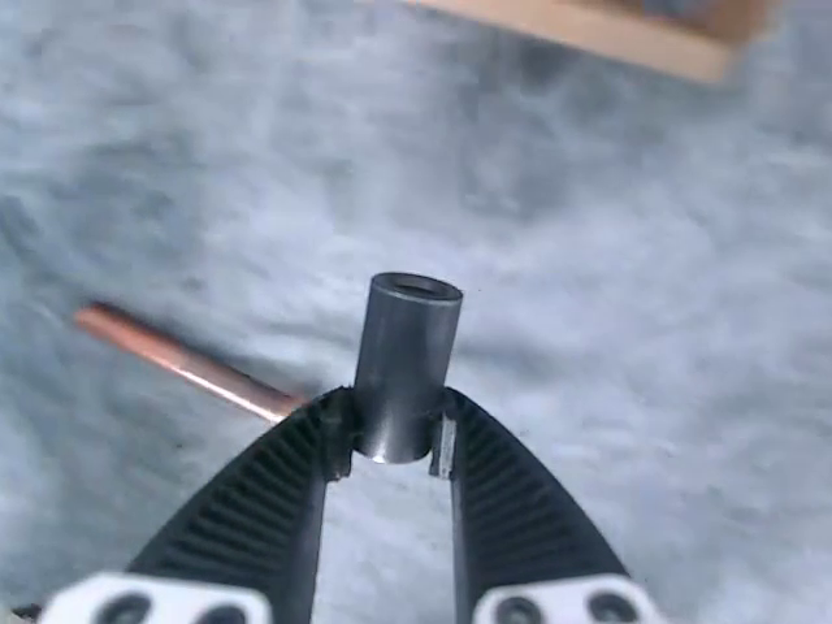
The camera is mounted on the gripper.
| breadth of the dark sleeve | 1.7 cm |
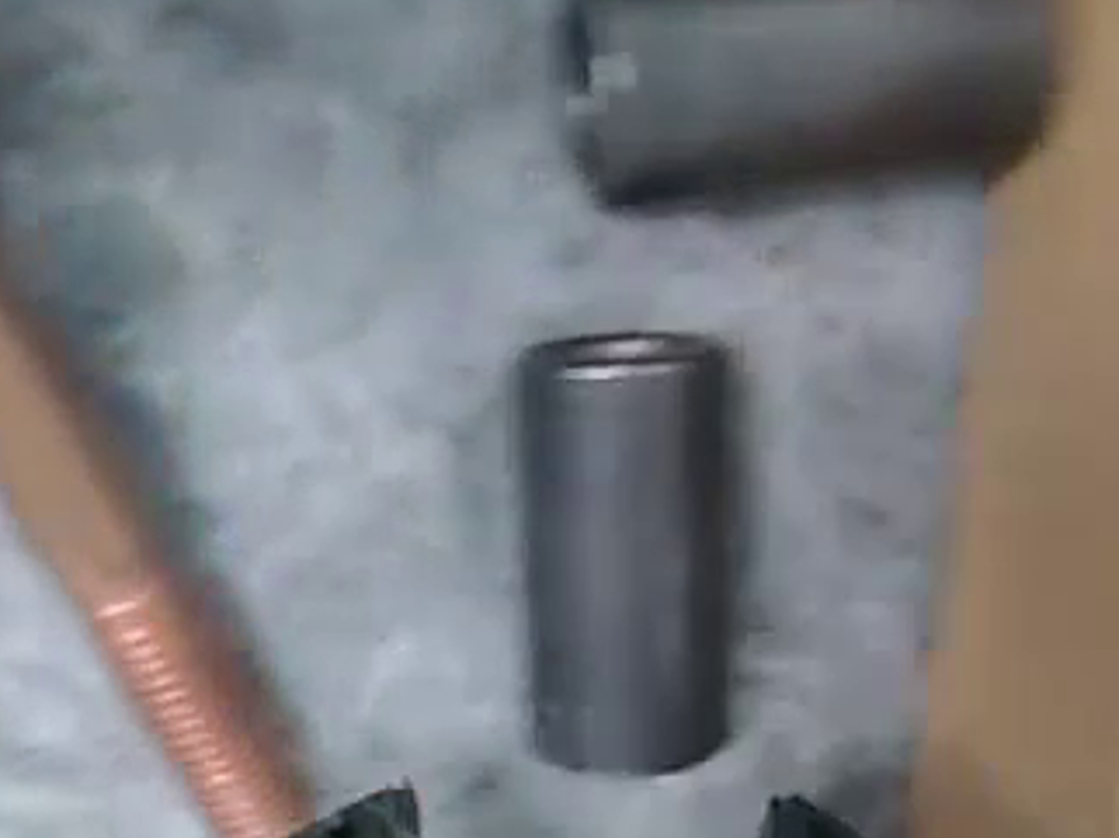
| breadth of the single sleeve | 1.9 cm |
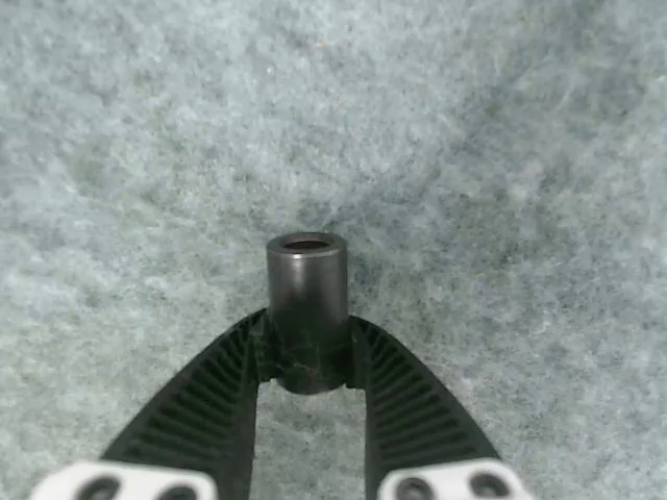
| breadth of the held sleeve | 1.9 cm |
